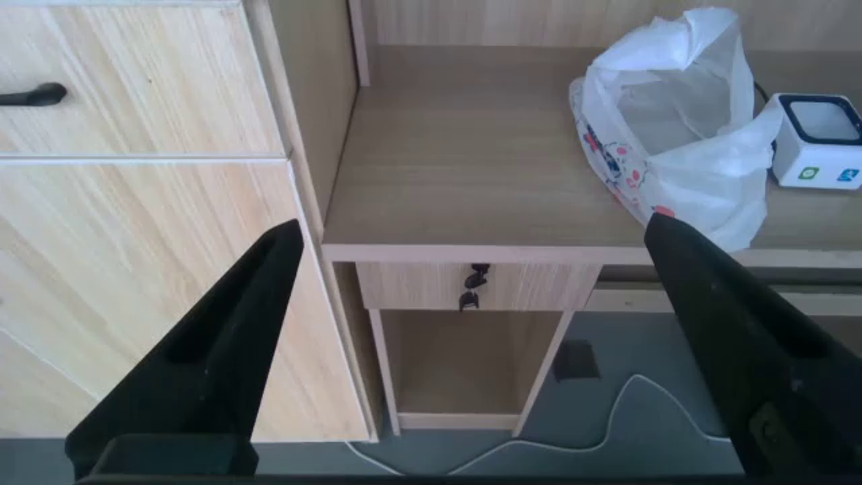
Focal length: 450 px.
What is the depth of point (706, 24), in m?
0.580
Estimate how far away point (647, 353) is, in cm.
112.2
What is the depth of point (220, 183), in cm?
41.3
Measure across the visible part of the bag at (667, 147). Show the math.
Actual size: about 20.0 cm
Opposite edges: (600, 178), (754, 109)
Size in pixels = sqrt((754 - 600)^2 + (178 - 109)^2) = 169 px
